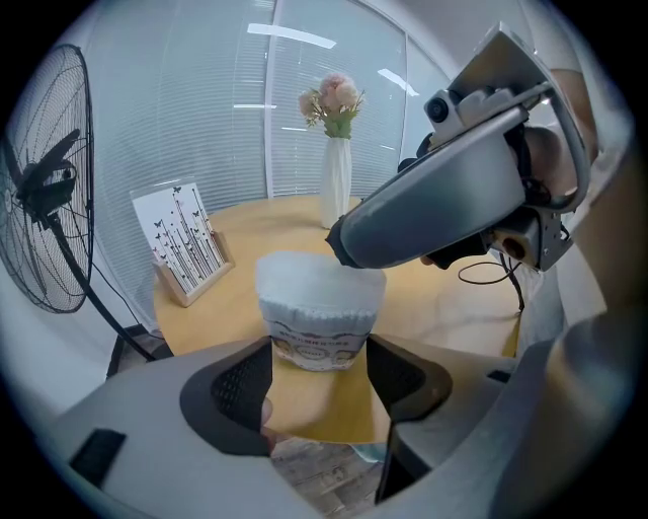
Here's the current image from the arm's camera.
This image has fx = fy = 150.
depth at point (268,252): 27 cm
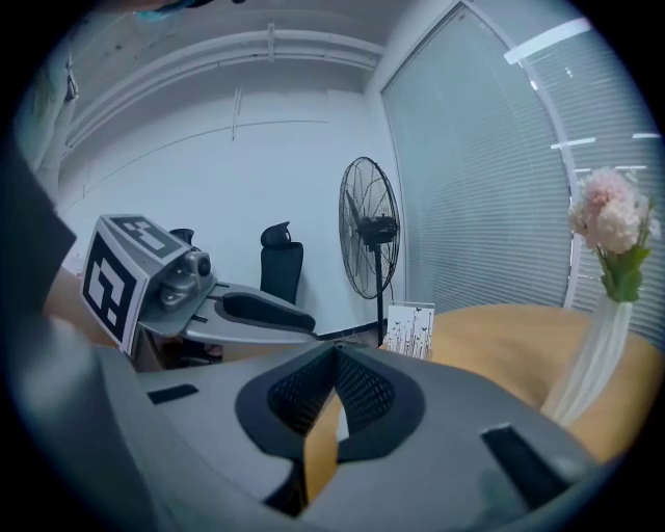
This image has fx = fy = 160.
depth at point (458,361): 25 cm
